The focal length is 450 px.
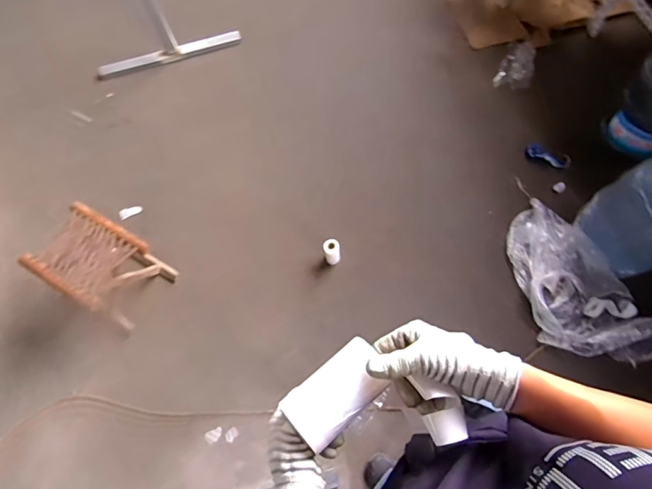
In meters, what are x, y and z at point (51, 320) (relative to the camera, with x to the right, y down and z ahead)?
(-0.913, 0.254, 1.561)

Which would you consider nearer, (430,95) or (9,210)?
(9,210)

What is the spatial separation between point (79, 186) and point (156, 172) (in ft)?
0.969

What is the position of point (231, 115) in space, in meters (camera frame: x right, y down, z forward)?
(-0.447, -0.615, 2.174)

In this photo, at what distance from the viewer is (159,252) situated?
1.755 metres

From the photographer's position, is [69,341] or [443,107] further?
[443,107]

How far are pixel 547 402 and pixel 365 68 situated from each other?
2.100 meters

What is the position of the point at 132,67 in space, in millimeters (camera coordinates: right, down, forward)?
(-830, -763, 1992)

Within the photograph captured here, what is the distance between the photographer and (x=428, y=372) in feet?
1.307

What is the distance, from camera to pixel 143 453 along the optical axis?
4.439 feet

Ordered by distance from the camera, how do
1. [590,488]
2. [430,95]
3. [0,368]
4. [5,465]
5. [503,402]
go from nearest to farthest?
[590,488], [503,402], [5,465], [0,368], [430,95]

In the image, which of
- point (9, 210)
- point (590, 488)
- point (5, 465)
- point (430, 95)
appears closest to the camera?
point (590, 488)

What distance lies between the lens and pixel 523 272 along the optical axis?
1.506 metres

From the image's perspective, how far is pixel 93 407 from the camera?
1399 millimetres

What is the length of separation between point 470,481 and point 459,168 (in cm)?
150.9

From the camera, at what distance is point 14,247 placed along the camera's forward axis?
5.812ft

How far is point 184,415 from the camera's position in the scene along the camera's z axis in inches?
54.55

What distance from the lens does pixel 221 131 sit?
206.0 centimetres

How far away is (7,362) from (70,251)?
50.0 centimetres

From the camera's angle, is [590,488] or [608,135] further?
[608,135]

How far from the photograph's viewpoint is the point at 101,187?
188.5 centimetres

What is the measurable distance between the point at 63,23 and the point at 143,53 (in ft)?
1.759

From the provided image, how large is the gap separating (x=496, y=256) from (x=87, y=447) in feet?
4.689
